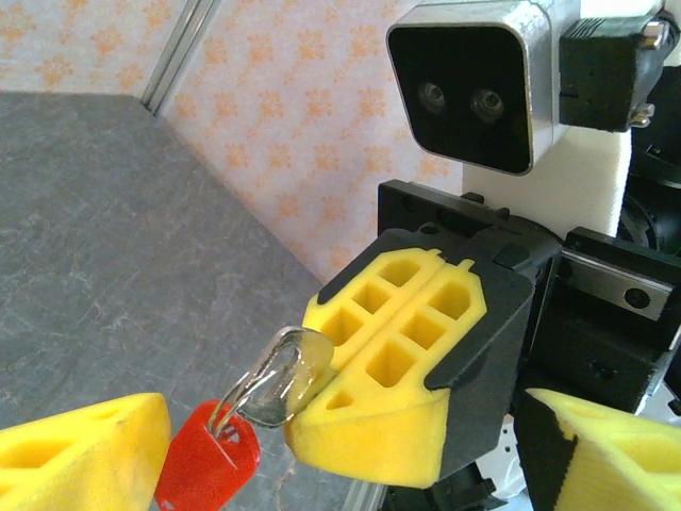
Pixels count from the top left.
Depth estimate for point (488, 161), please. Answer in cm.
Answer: 11.7 cm
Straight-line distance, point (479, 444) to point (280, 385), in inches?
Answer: 2.5 in
